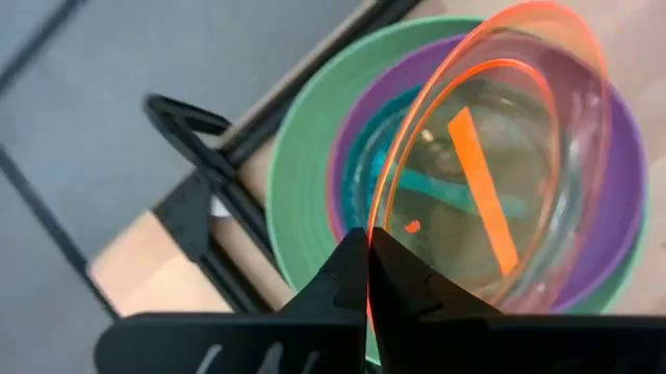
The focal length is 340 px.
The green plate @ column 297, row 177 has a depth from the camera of 0.26 metres.
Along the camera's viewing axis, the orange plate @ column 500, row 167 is 0.18 metres out.
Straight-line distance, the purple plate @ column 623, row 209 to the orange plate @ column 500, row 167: 0.10 metres.
